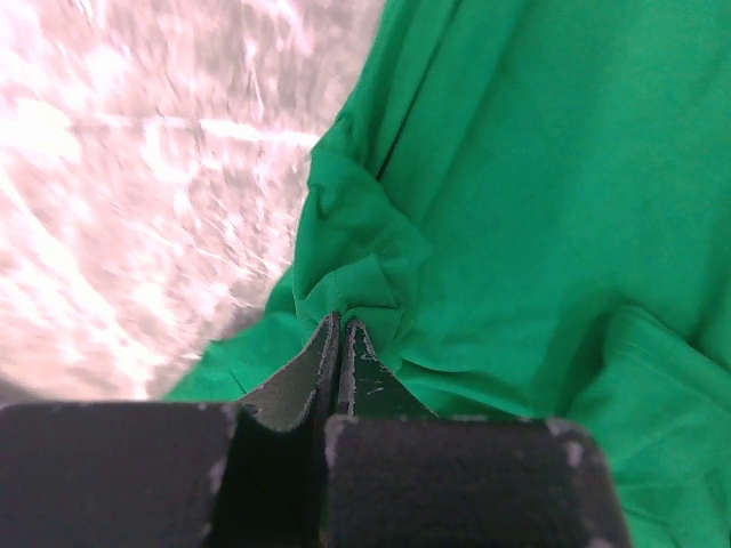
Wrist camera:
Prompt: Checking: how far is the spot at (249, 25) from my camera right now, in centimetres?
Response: Approximately 21.2 cm.

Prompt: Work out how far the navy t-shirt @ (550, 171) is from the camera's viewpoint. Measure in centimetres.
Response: Navy t-shirt not visible.

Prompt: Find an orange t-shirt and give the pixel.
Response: Not in this picture.

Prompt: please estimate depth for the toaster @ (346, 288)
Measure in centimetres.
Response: No toaster visible.

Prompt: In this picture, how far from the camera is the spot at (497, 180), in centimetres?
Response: Approximately 20.4 cm.

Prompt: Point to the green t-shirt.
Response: (514, 194)

